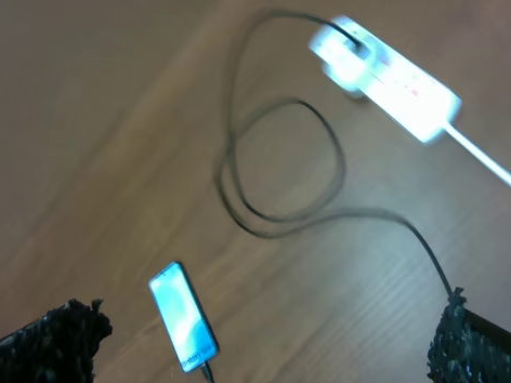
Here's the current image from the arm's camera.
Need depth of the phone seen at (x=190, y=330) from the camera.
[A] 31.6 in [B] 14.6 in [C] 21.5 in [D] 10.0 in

[C]

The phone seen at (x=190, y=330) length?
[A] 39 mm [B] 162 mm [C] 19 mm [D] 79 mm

[B]

